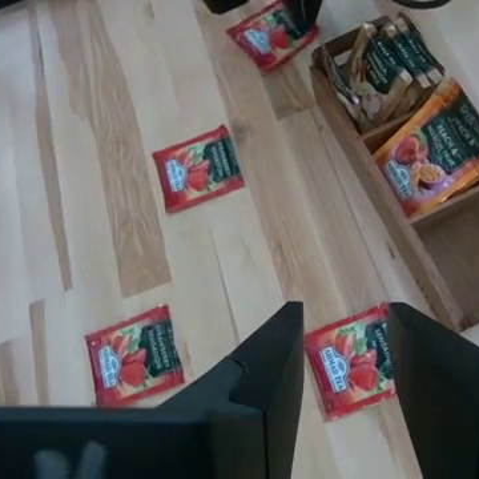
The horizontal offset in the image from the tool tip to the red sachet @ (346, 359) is 2.1 centimeters right.
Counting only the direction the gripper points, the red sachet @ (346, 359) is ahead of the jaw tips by 17.6 centimeters.
